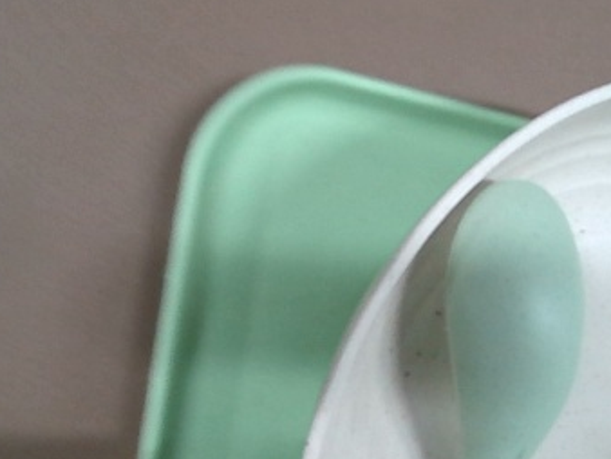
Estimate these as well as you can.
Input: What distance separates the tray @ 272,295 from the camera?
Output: I'd estimate 191mm.
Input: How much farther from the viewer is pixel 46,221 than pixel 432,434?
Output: I'd say 24mm.
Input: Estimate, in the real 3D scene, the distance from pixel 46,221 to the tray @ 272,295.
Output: Close to 60mm.
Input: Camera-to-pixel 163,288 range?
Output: Depth: 187mm.
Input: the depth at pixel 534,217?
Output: Close to 143mm.
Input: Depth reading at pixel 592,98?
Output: Pixel 592,98 sits about 142mm away.
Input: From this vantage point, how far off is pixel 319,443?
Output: 136mm or so.
